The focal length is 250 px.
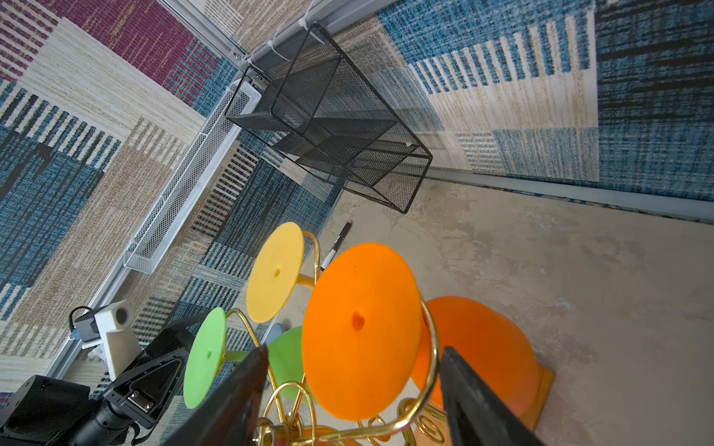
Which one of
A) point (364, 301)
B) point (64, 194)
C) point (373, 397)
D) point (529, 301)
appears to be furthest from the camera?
point (64, 194)

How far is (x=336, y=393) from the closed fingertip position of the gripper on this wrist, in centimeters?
2.9

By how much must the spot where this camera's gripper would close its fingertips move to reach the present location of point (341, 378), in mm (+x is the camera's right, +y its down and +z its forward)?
(-4, 17, 19)

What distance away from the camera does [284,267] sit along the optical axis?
190 millimetres

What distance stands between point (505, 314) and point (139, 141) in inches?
30.77

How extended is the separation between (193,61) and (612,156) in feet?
2.618

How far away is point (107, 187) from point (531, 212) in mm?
835

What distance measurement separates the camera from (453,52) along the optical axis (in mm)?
325

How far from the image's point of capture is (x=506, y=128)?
38.8 cm

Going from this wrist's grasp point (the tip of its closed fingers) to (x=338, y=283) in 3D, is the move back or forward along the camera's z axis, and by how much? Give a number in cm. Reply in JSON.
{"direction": "forward", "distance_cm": 4.9}

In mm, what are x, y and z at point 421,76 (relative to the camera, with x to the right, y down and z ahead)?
(106, -208, 388)

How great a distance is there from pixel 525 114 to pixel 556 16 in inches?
5.12

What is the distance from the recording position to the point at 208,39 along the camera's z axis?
0.574 m

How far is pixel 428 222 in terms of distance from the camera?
537 mm

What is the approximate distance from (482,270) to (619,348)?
17.3 cm

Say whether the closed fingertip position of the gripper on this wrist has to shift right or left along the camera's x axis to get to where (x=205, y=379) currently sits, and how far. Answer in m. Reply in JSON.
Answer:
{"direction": "left", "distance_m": 0.121}

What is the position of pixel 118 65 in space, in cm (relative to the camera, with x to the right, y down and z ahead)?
(-47.6, -29.3, 50.8)

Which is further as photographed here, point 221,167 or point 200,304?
point 200,304

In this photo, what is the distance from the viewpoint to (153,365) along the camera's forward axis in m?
0.303

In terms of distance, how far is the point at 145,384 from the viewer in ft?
0.984

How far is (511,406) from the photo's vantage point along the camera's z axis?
0.596 ft

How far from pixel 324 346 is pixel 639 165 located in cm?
44.4

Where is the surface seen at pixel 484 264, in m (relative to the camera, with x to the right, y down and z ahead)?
(0.225, 0.071, 0.429)

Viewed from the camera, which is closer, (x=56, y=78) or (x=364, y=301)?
(x=364, y=301)

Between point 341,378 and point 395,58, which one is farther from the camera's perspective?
point 395,58

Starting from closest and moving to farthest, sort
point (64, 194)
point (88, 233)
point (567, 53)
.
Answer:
point (567, 53)
point (64, 194)
point (88, 233)

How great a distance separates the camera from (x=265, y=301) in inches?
7.44
